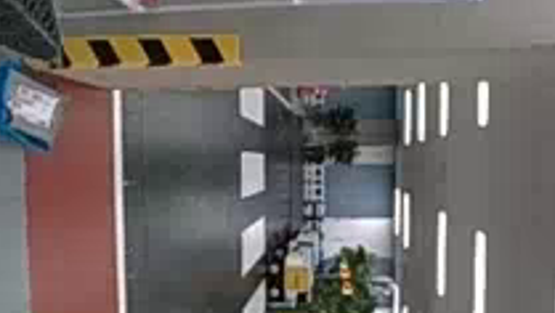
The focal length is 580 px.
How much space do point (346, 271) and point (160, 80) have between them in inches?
309.23

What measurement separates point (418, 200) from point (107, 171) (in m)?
8.742

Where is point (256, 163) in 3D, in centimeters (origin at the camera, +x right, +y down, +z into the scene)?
(-28.4, 10.2, 787.2)

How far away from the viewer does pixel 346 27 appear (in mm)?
1994

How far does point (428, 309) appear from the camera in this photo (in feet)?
31.273

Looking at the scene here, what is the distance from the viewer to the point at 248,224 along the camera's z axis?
7219 mm

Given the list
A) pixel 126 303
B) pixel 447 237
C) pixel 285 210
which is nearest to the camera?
pixel 126 303

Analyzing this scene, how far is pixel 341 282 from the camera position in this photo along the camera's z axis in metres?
9.586

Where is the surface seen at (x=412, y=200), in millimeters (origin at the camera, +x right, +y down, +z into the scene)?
(2702, 885, 11395)

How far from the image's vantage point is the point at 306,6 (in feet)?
6.593

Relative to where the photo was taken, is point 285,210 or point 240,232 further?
point 285,210

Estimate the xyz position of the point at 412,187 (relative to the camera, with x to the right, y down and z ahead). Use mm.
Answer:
(2692, 618, 11373)

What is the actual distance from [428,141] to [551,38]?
8153 millimetres

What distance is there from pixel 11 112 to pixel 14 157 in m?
0.205

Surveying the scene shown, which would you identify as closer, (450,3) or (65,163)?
(450,3)

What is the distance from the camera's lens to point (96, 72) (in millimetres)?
2440

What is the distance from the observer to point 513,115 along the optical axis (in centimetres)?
514.1

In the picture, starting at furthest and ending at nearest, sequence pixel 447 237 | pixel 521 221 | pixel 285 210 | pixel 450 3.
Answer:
pixel 285 210, pixel 447 237, pixel 521 221, pixel 450 3

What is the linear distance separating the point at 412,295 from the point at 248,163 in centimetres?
557.3

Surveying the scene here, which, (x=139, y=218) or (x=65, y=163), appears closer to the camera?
(x=65, y=163)

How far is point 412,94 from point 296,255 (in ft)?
15.083

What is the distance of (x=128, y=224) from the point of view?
3.165 m

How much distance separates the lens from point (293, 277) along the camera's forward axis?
876.2cm
